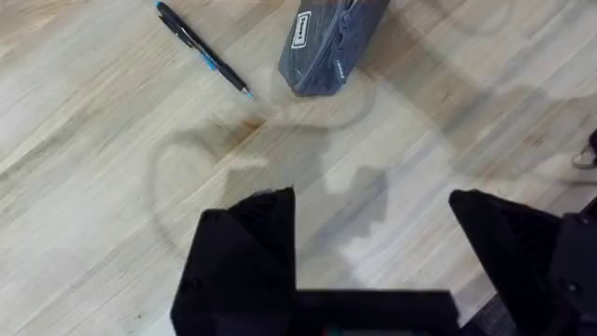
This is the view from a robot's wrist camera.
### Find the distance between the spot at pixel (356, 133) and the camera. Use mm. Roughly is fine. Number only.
410

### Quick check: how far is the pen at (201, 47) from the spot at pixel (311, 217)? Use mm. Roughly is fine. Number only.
230

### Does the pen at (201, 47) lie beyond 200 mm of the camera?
yes

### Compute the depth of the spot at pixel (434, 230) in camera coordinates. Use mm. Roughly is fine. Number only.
427

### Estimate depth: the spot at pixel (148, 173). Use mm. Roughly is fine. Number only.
380

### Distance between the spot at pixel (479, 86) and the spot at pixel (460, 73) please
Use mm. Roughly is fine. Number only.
31

